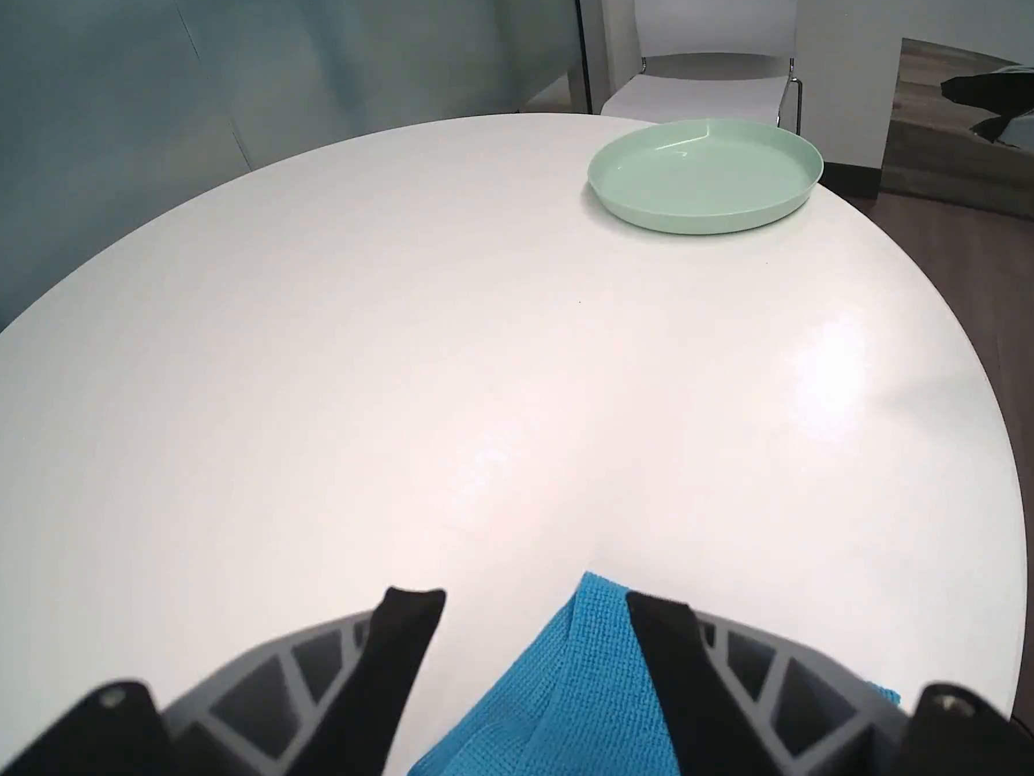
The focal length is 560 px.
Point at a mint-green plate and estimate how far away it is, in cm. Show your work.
Pixel: (690, 177)
Edges: (589, 183), (822, 169)
Apparent size = sqrt((822 - 589)^2 + (183 - 169)^2) = 233 px
Physical size ≈ 18.3 cm
Depth = focal length * physical size / apparent size = 560 * 18.3 / 233 = 44.0 cm
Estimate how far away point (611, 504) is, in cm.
26.2
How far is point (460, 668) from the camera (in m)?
0.222
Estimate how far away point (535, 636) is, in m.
0.226
